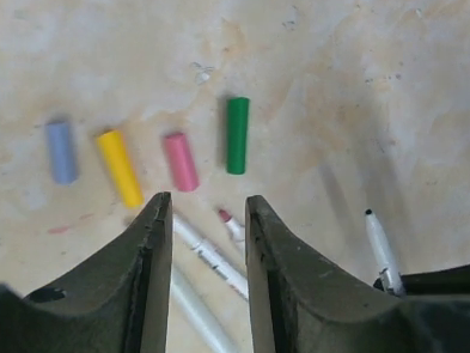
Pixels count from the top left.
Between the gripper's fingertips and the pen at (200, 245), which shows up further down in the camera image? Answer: The pen at (200, 245) is further down in the camera image.
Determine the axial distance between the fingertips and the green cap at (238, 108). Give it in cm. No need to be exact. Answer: Estimated 9 cm.
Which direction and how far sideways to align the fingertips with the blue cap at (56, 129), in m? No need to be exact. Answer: 0.08 m left, roughly.
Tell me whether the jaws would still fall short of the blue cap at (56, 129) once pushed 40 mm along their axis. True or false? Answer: true
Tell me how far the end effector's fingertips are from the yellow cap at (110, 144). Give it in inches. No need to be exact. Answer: Something like 4 in.
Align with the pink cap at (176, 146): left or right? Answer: For the pink cap at (176, 146), it's left.
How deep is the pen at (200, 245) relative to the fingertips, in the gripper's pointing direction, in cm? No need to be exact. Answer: It's 4 cm.
